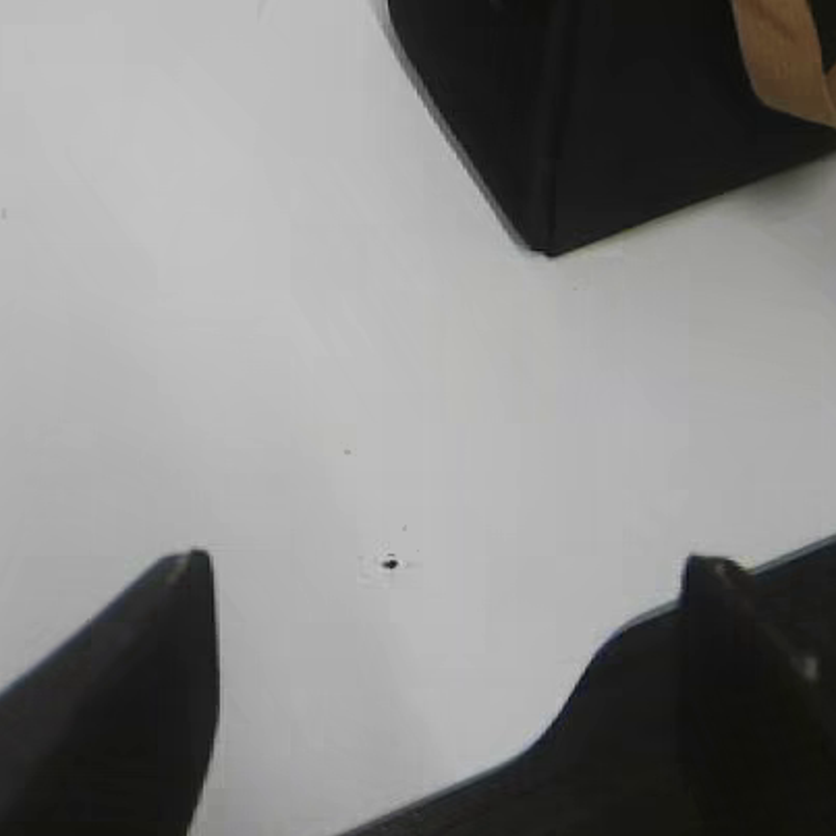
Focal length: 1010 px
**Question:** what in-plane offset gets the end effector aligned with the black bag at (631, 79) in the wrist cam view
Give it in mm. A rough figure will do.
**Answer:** right by 68 millimetres, up by 39 millimetres

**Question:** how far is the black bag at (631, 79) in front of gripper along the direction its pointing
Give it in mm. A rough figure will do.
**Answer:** 273 millimetres

